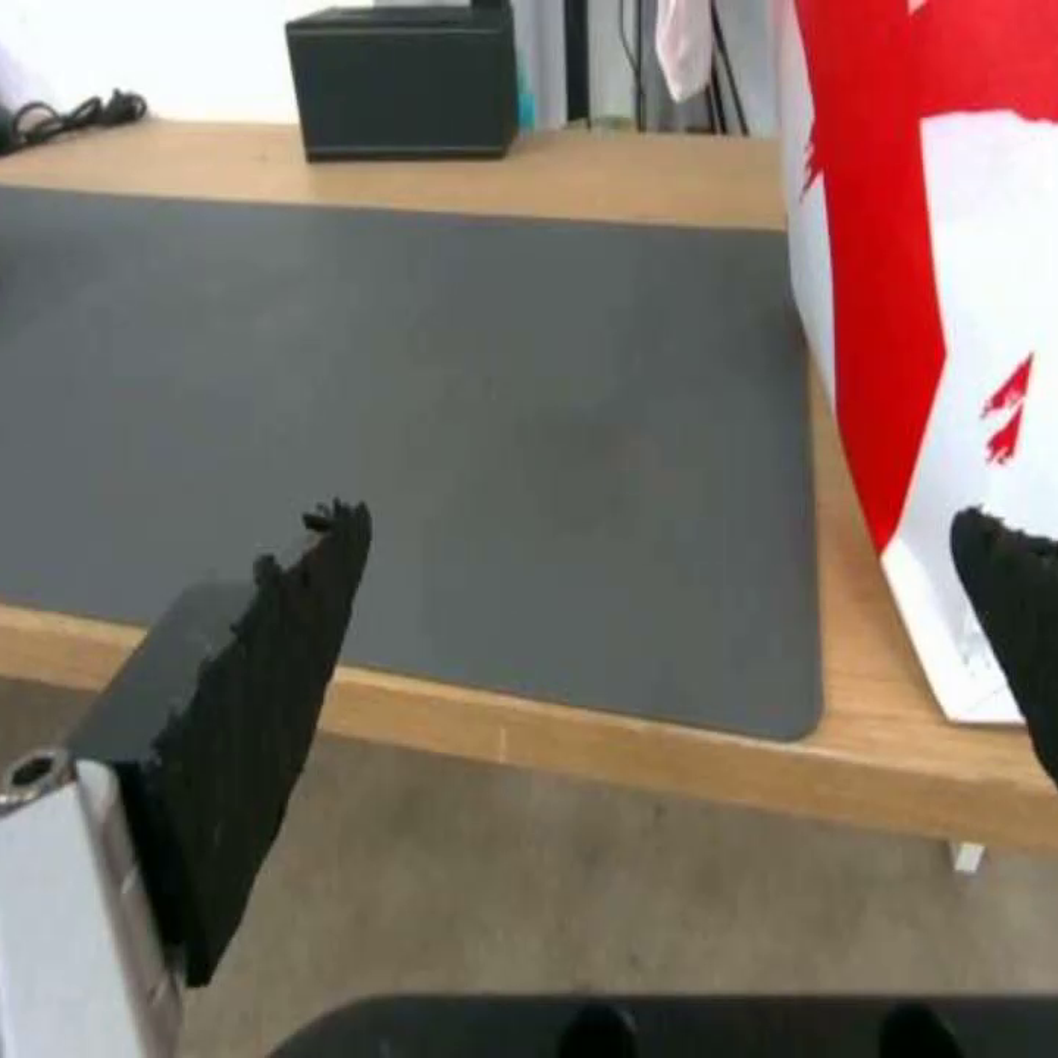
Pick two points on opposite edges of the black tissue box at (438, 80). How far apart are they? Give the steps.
Physical size ~ 21.7 cm
Edge pixels: (296, 86), (516, 78)
Size in pixels = sqrt((516 - 296)**2 + (86 - 78)**2) = 220 px
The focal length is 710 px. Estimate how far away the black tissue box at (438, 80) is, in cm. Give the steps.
Depth = focal length * physical size / size in pixels = 710 * 21.7 / 220 = 70.0 cm
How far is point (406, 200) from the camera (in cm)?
63.6
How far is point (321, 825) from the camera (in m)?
1.124
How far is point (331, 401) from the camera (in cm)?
38.8
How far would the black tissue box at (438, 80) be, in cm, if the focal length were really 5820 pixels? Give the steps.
Depth = focal length * physical size / size in pixels = 5820 * 21.7 / 220 = 574.1 cm
